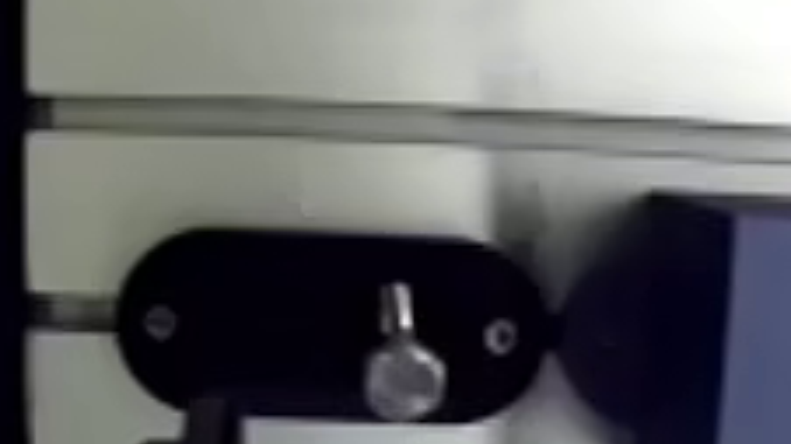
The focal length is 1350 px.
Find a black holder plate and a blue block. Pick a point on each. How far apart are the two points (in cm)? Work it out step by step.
Black holder plate: pixel (253, 298), depth ≈ 32.1 cm
Blue block: pixel (775, 291), depth ≈ 26.0 cm
Difference in the image plane ≈ 10.7 cm
Depth difference = 32.1 - 26.0 = 6.1 cm
Straight-line distance = √(difference in the image plane² + depth difference²) = √(10.7² + 6.1²) = 12.3 cm
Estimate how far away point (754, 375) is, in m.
0.262
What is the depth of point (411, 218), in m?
0.330
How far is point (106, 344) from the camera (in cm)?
33.4
